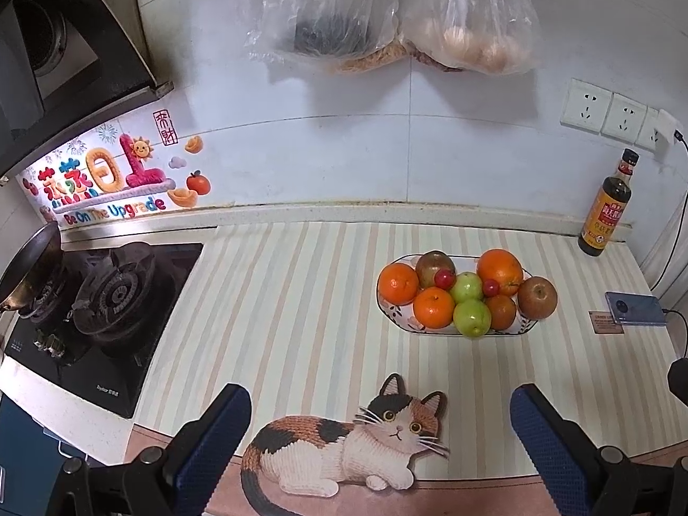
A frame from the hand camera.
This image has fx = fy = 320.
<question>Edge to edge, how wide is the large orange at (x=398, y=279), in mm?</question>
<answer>61 millimeters</answer>
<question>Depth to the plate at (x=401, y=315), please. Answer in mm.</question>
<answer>498 millimeters</answer>
